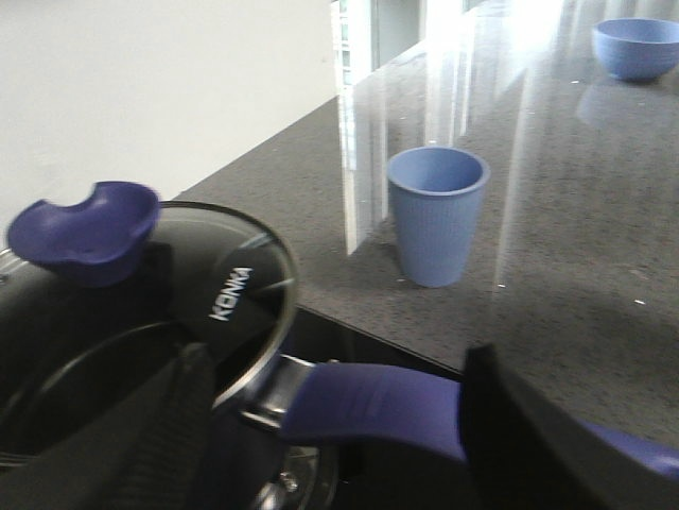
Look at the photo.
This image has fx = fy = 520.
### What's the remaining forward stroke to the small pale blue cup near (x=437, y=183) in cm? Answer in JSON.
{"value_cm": 36.2}

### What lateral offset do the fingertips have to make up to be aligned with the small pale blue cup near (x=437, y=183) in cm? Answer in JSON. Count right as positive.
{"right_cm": 9.4}

